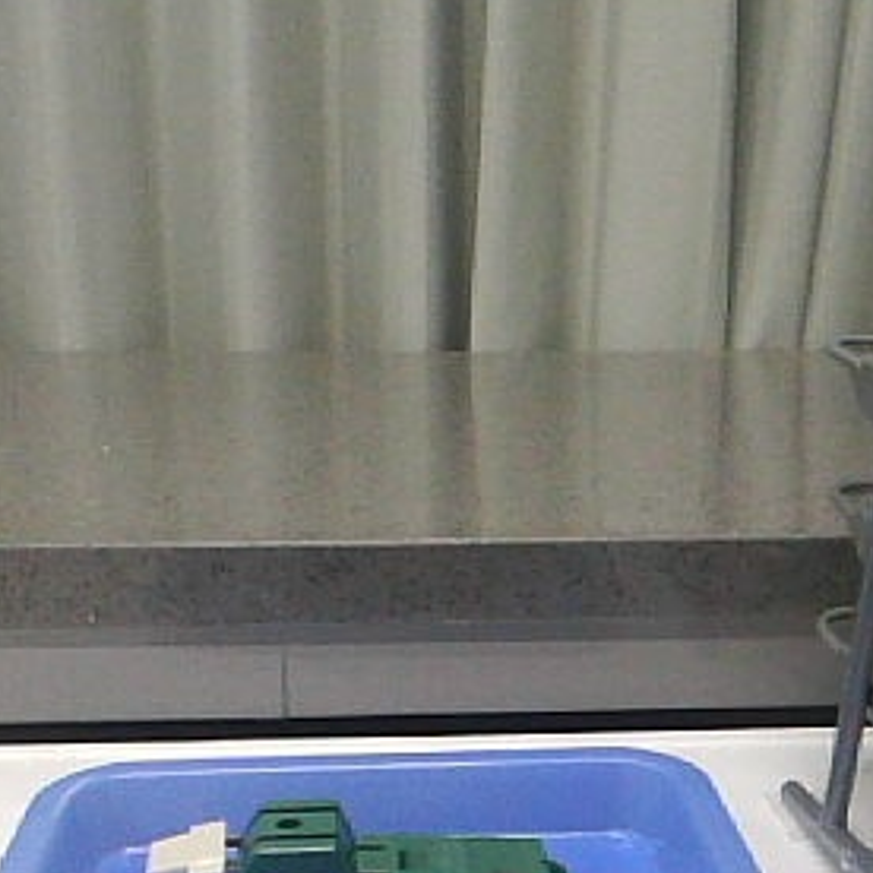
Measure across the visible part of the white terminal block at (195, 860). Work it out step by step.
Actual span ≈ 2.8 cm
Edge pixels: (147, 860), (226, 860)
Span in pixels = 226 - 147 = 79 px
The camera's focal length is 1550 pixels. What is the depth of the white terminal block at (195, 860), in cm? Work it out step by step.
Depth = focal length * actual span / span in pixels = 1550 * 2.8 / 79 = 54.9 cm
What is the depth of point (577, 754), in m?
0.637
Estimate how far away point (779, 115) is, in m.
1.279
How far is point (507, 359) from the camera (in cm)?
128.3
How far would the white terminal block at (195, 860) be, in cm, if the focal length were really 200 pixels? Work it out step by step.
Depth = focal length * actual span / span in pixels = 200 * 2.8 / 79 = 7.1 cm
